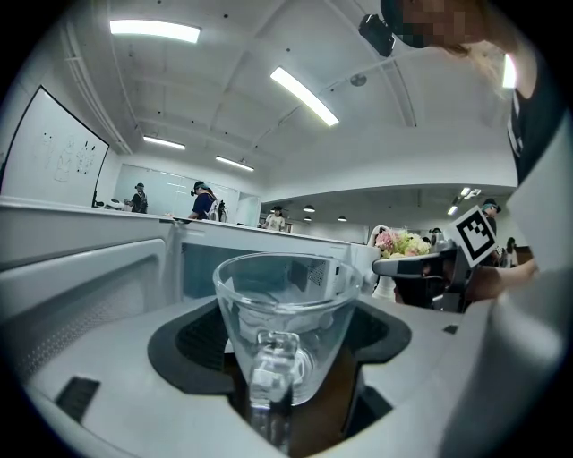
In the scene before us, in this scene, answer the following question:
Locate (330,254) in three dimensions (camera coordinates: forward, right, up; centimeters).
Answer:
(27.4, 9.4, -5.4)

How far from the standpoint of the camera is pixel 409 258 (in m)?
0.15

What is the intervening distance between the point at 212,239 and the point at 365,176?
3.44 metres

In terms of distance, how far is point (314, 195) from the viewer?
401.4 centimetres

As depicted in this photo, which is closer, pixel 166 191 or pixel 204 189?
pixel 204 189

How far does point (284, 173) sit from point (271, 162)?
0.83m

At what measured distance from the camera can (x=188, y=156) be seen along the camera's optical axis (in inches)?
150.40

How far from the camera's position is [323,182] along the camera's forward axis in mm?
3631

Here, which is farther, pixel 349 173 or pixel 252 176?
pixel 252 176

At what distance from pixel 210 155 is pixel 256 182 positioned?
85.22 inches

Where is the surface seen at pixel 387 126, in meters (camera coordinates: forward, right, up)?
(2.172, 2.277, 2.308)

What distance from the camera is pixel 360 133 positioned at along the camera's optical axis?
8.771 ft

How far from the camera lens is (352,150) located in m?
2.90

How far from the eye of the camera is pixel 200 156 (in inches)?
160.77

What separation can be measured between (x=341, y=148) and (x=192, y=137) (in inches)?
184.55

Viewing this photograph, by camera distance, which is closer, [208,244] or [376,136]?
[208,244]

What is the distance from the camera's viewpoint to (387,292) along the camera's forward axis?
11.64 inches
